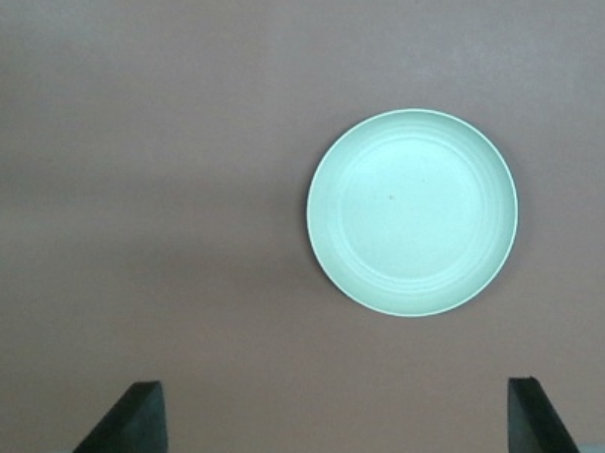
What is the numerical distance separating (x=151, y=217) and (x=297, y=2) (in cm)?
28.4

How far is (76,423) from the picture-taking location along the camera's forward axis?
72.8cm

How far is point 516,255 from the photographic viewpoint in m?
0.626

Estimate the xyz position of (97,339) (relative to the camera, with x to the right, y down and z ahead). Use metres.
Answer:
(-0.230, 0.126, 0.704)

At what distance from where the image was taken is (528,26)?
0.576 meters

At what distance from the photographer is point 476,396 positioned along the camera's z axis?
66.4 centimetres

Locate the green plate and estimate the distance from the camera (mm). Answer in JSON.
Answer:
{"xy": [413, 211], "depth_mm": 627}

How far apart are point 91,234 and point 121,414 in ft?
1.888

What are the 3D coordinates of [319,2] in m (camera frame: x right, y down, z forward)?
(0.018, -0.237, 0.600)

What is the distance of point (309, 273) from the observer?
2.164ft

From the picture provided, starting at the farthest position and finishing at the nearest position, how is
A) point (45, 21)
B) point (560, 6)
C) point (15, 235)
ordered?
point (15, 235) → point (45, 21) → point (560, 6)

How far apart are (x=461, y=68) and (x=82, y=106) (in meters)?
0.411

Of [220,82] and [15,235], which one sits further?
[15,235]

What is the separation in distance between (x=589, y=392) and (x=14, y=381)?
660 millimetres

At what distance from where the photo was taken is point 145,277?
2.241 feet

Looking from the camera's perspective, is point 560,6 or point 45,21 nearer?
point 560,6

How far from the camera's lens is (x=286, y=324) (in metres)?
0.675

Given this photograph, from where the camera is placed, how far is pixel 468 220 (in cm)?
62.1
